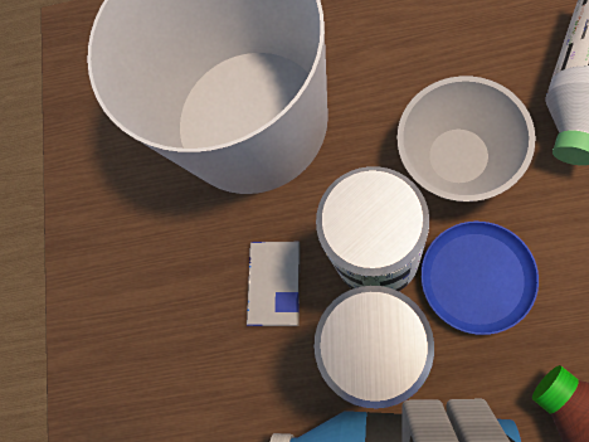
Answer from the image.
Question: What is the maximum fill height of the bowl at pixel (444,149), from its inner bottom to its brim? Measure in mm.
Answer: 39 millimeters

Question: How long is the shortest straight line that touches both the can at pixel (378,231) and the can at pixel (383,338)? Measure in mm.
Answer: 5 millimeters

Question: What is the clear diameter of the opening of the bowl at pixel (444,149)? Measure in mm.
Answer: 89 millimeters

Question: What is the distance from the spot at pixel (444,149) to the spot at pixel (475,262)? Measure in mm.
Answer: 94 millimeters

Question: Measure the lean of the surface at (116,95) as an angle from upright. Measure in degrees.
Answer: 5 degrees

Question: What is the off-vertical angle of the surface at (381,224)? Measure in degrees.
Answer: 90 degrees

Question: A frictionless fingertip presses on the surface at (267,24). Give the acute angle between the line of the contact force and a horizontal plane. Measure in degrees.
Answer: 6 degrees

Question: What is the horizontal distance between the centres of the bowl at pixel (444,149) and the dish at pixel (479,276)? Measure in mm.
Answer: 98 millimeters

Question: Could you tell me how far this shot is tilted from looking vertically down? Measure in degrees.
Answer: 17 degrees

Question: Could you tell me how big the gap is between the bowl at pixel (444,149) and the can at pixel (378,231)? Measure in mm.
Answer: 21 millimeters

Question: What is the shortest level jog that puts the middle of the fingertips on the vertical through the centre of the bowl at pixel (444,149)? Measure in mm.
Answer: 175 millimeters

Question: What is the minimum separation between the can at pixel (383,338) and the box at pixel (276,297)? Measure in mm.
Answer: 31 millimeters

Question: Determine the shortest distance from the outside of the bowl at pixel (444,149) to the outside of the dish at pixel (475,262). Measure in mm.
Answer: 20 millimeters

